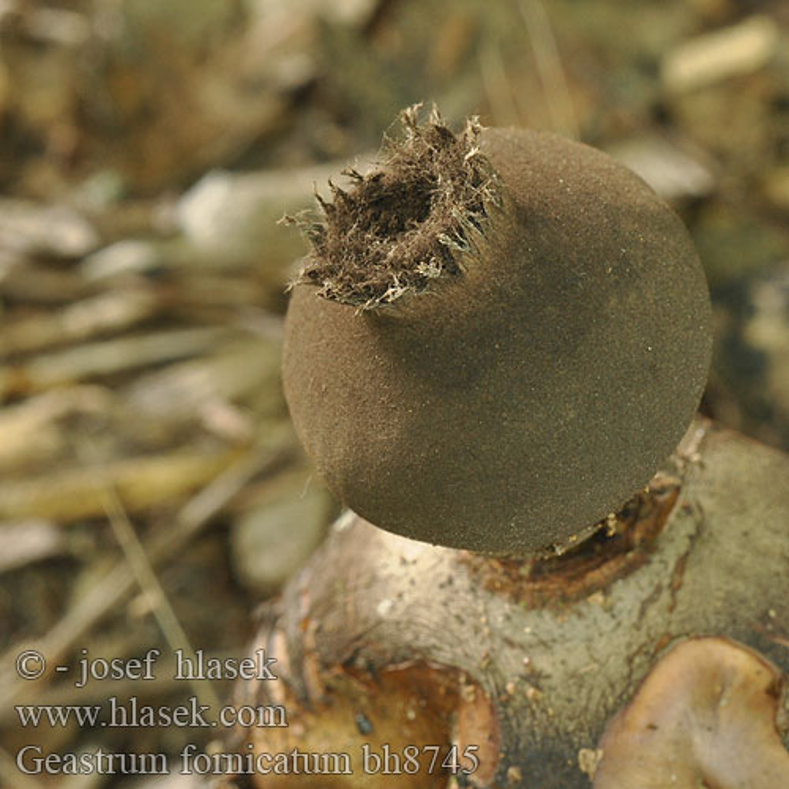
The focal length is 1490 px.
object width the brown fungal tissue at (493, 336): 18 mm
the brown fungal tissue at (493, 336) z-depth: 60 mm
